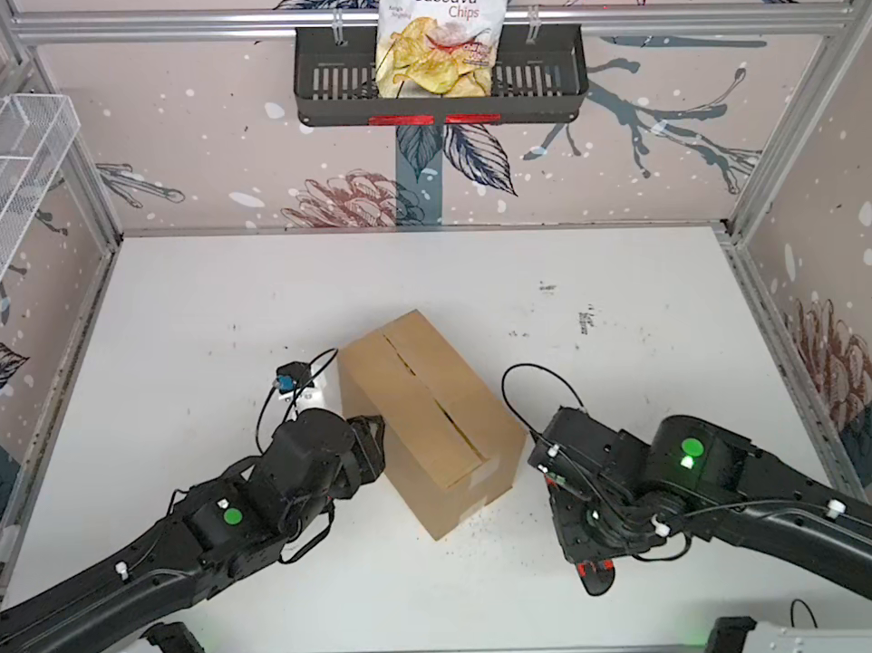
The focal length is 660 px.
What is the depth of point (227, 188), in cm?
122.3
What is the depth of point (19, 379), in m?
1.00
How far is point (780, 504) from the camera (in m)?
0.47
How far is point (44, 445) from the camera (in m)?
1.02
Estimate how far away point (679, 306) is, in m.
1.12
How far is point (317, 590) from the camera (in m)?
0.86
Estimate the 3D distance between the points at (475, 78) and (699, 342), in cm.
56.8
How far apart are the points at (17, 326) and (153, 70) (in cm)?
44.4
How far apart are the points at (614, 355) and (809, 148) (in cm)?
47.6
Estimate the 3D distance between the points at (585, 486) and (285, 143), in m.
0.79
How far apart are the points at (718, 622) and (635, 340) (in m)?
0.47
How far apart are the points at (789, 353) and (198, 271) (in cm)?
103.6
